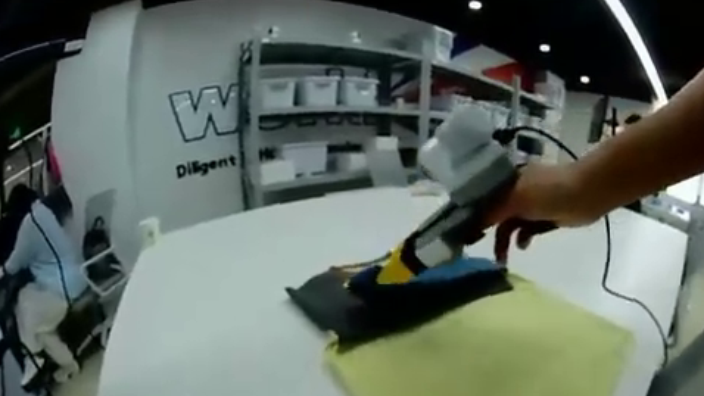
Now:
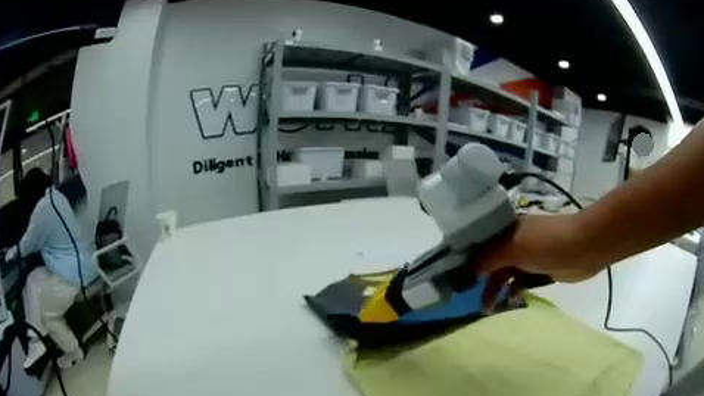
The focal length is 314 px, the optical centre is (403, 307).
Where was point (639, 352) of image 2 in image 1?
[633, 332]
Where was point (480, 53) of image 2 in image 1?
[460, 41]
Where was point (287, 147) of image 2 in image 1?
[270, 145]
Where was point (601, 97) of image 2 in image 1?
[584, 79]
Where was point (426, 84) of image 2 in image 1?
[406, 74]
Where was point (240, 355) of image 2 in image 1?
[224, 355]
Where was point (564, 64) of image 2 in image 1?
[545, 47]
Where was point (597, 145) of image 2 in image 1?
[581, 126]
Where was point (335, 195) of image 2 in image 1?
[319, 189]
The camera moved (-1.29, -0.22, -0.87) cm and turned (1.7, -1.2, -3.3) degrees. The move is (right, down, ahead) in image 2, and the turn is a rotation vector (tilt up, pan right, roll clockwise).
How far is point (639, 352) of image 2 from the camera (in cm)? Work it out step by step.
Same point in image 1: (633, 332)
Lens distortion: too large to triangulate
Estimated depth: about 37.8 cm
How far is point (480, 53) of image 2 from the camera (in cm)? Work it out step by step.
Same point in image 1: (460, 41)
Lens distortion: too large to triangulate
Estimated depth: about 303.3 cm
